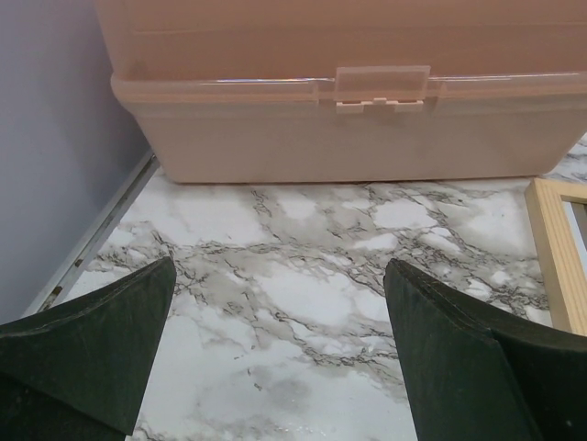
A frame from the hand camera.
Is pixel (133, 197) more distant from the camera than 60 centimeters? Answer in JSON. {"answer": false}
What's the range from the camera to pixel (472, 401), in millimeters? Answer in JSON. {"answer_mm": 77}
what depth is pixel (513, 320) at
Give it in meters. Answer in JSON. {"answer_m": 0.083}
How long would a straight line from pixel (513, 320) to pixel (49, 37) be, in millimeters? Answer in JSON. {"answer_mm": 399}
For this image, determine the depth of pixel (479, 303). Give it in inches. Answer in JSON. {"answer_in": 3.7}
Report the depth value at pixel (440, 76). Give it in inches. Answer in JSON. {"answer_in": 10.6}
